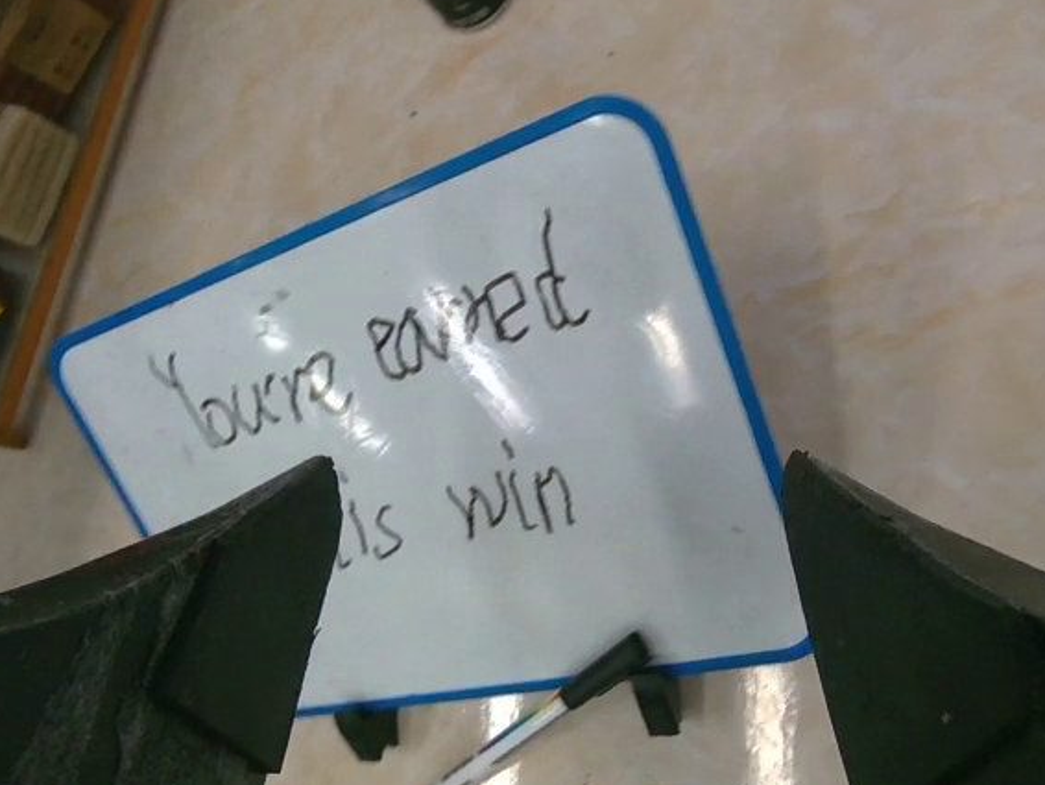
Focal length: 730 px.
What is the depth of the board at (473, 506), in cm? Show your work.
True size ≈ 21.5 cm
Edges: (339, 210), (566, 711)
Apparent size = √((566 - 339)² + (711 - 210)²) = 550 px
Depth = focal length × true size / apparent size = 730 × 21.5 / 550 = 28.5 cm
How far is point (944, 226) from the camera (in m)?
0.314
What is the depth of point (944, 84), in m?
0.331
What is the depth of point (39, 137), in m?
0.570
